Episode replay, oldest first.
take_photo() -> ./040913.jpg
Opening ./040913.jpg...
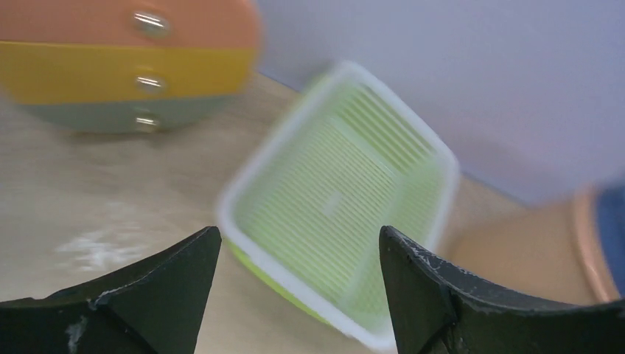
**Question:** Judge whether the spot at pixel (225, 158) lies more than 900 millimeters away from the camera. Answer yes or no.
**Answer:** No

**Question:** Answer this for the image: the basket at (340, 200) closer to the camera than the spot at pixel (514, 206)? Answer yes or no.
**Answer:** Yes

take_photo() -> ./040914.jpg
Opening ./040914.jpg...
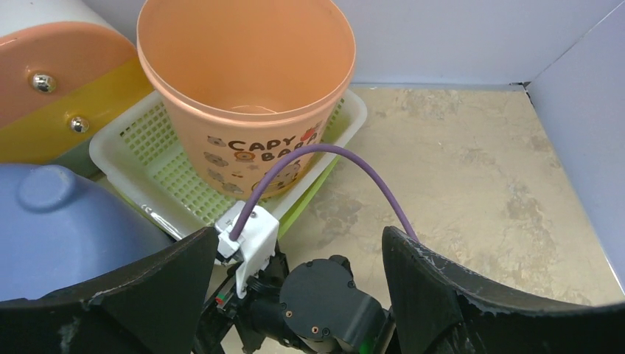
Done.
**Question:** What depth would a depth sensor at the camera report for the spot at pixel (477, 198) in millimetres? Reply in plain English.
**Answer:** I'd say 621 millimeters.

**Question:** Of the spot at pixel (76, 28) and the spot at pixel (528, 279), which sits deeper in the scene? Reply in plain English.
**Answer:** The spot at pixel (528, 279).

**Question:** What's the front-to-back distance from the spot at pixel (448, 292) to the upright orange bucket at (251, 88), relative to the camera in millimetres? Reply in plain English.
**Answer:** 442 millimeters more distance.

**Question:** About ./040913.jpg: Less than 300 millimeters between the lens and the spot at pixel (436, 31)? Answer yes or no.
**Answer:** No

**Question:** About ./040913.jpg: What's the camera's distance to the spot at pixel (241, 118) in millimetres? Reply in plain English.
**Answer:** Roughly 497 millimeters.

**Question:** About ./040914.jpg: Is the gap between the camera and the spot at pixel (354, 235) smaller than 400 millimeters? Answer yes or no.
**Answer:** No

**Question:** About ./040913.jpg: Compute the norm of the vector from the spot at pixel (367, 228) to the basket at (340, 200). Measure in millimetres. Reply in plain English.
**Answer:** Roughly 65 millimeters.

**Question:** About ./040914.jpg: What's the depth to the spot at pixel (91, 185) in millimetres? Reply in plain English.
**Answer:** Close to 260 millimeters.

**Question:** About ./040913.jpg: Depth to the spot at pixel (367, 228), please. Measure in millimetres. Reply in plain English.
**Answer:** Maybe 521 millimeters.

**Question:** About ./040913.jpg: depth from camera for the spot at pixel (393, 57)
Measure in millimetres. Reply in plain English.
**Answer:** The spot at pixel (393, 57) sits about 501 millimeters away.

